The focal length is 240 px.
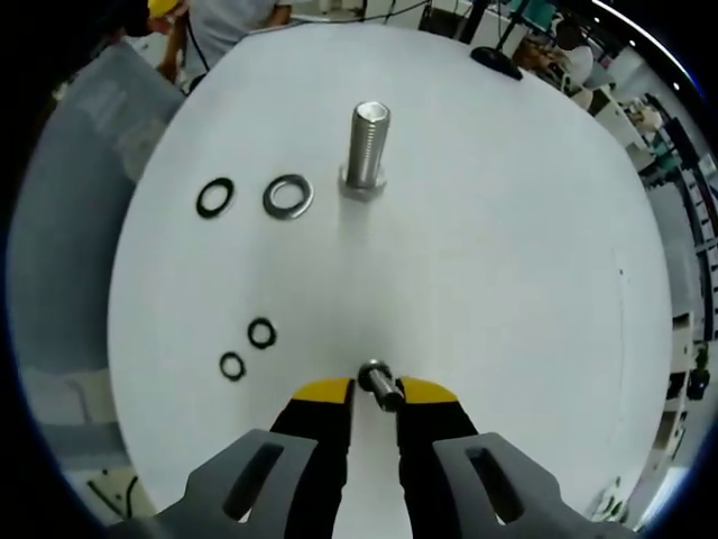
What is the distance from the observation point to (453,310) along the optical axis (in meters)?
0.144

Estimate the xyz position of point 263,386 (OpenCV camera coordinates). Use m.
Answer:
(-0.062, 0.067, 0.121)

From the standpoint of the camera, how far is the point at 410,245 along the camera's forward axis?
0.495ft

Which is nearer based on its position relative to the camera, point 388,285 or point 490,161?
point 388,285

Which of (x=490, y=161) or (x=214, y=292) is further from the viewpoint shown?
(x=490, y=161)

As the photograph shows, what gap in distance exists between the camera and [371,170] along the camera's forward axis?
0.132 metres

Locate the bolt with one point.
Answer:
[379, 384]

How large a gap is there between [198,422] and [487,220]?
0.845ft

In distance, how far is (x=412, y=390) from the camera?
0.289ft

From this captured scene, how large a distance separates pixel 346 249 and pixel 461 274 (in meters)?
0.077

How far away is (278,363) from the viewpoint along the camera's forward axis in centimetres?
12.6

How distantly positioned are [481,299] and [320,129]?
180 millimetres

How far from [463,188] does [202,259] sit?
0.199m

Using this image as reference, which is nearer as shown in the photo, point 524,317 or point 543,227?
point 524,317

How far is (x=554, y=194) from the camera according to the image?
0.185m

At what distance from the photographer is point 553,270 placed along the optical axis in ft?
0.531

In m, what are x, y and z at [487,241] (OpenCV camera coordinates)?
(0.089, -0.024, 0.159)

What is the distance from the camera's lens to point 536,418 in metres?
0.131
